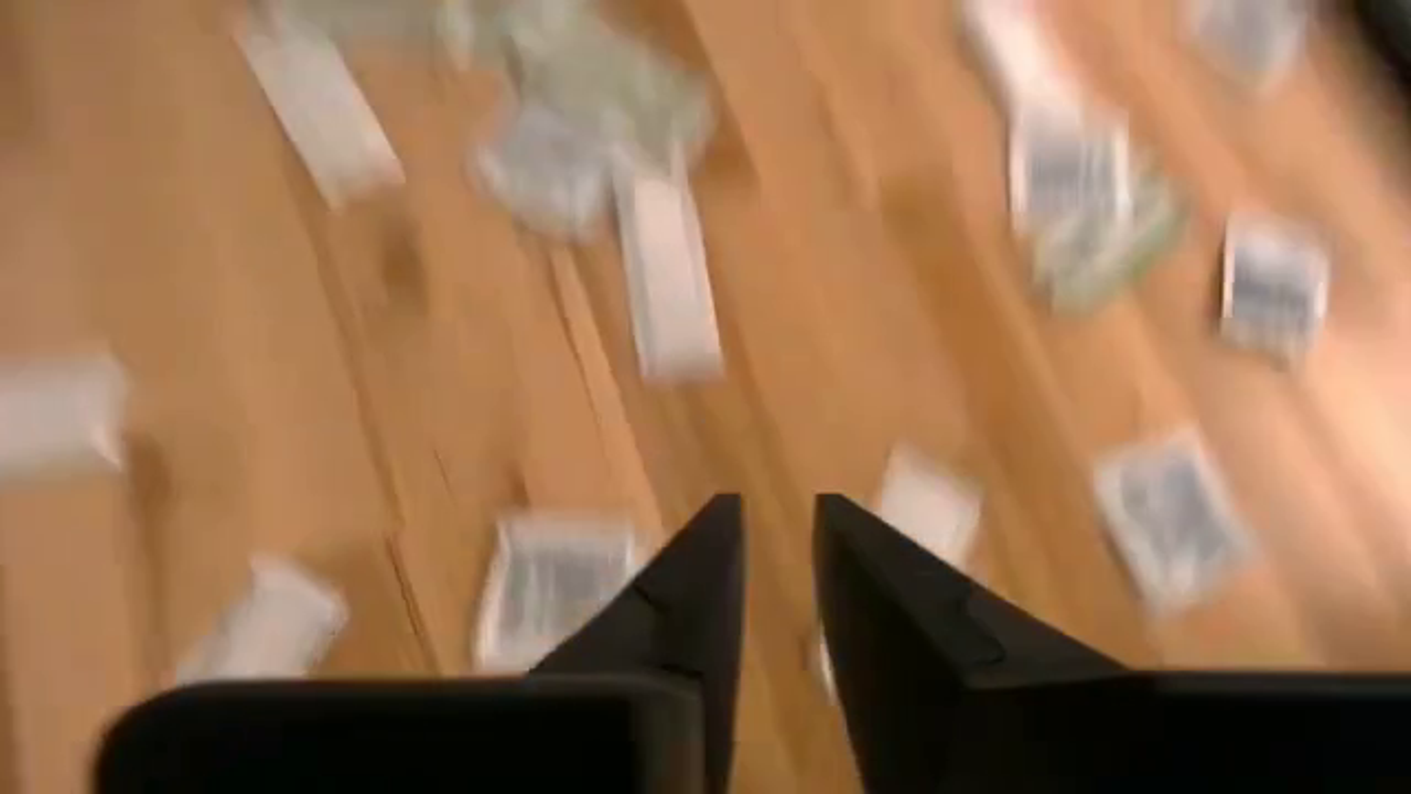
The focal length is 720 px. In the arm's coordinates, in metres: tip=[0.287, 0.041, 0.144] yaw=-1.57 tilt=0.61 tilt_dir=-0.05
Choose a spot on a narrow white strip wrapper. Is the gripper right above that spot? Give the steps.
Narrow white strip wrapper: pixel (316, 98)
Where the gripper would land: (732, 556)
Offset right in the image ≈ -0.178 m
Offset up in the image ≈ 0.187 m
Image right, in the arm's axes = (cos(yaw), sin(yaw)) = (cos(-1.57), sin(-1.57)) = (0.001, -1.000)
Image up, in the arm's axes = (-sin(yaw), cos(yaw)) = (1.000, 0.001)
Move = offset right · image right + offset up · image up = -0.178 · (0.001, -1.000) + 0.187 · (1.000, 0.001) = (0.187, 0.178) m
Goal = tip + move = (0.287, 0.041) + (0.187, 0.178) = (0.474, 0.219) m
Distance to move = √(0.187² + 0.178²) = 0.258 m
Lined up (within 0.02 m)? 0.258 ≥ 0.02, so no
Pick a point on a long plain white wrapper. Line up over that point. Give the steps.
Long plain white wrapper: pixel (60, 395)
Where the gripper would land: (732, 556)
Offset right in the image ≈ -0.251 m
Offset up in the image ≈ 0.054 m
Image right, in the arm's axes = (cos(yaw), sin(yaw)) = (cos(-1.57), sin(-1.57)) = (0.001, -1.000)
Image up, in the arm's axes = (-sin(yaw), cos(yaw)) = (1.000, 0.001)
Move = offset right · image right + offset up · image up = -0.251 · (0.001, -1.000) + 0.054 · (1.000, 0.001) = (0.054, 0.251) m
Goal = tip + move = (0.287, 0.041) + (0.054, 0.251) = (0.341, 0.292) m
Distance to move = √(0.054² + 0.251²) = 0.257 m
Lined up already (within 0.02 m)? 0.257 ≥ 0.02, so no
